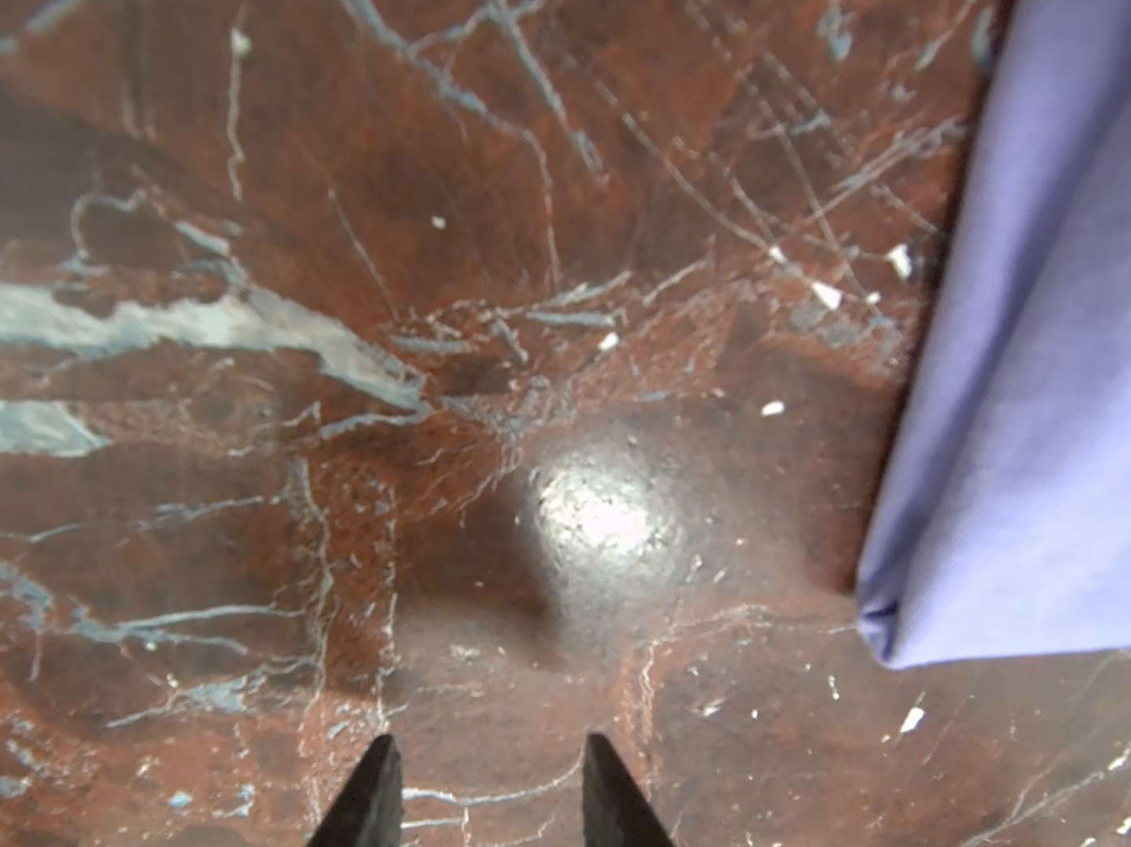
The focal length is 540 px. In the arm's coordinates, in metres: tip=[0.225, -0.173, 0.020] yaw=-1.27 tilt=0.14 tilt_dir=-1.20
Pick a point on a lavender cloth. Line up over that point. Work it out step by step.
Lavender cloth: at (1068, 528)
Where the gripper would land: (473, 696)
Gap right in the picture ~ 0.102 m
Gap up in the picture ~ 0.036 m
Picture right, in the arm's axes = (cos(yaw), sin(yaw)) = (cos(-1.27), sin(-1.27)) = (0.296, -0.955)
Picture up, in the arm's axes = (-sin(yaw), cos(yaw)) = (0.955, 0.296)
Move = gap right * picture right + gap up * picture up = 0.102 * (0.296, -0.955) + 0.036 * (0.955, 0.296) = (0.065, -0.087) m
New position = tip + move = (0.225, -0.173) + (0.065, -0.087) = (0.290, -0.260) m
Distance to move = sqrt(0.065**2 + (-0.087)**2) = 0.109 m
Lined up before moving (within 0.02 m)? 0.109 >= 0.02, so no
